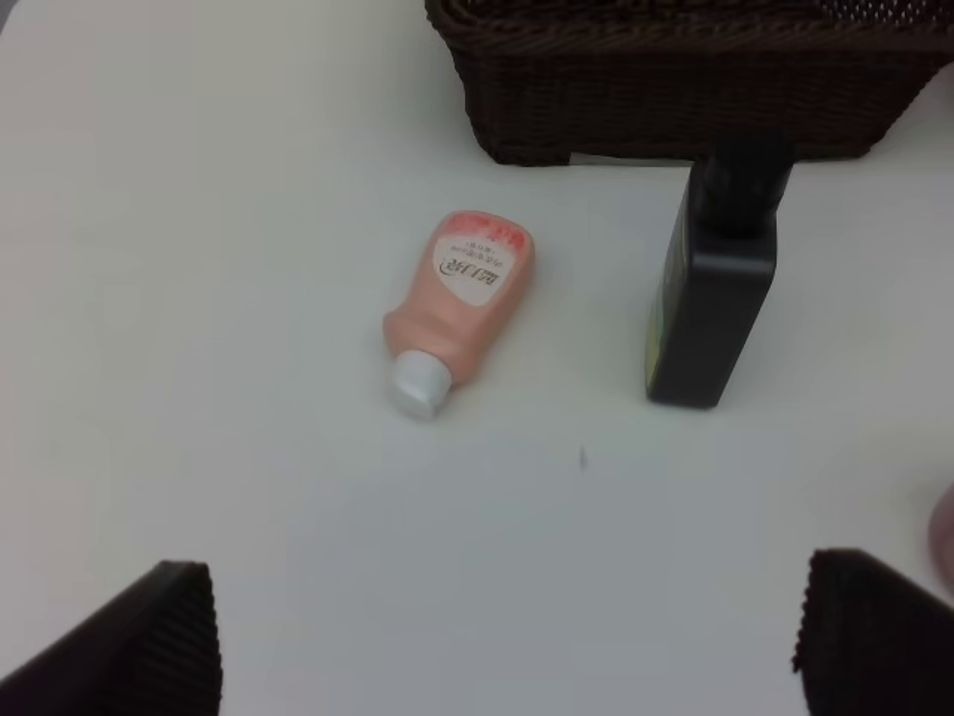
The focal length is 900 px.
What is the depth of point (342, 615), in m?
0.37
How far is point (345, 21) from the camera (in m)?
0.60
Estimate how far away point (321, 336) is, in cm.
45.2
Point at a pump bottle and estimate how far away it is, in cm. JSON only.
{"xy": [713, 293], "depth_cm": 35.6}
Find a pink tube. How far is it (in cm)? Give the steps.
Location: (459, 305)
Endpoints: (410, 289), (496, 338)
Size in the image = sqrt((496 - 410)^2 + (338 - 289)^2) = 99 px
Real size: about 4.8 cm
Distance = focal length * real size / size in the image = 900 * 4.8 / 99 = 43.6 cm
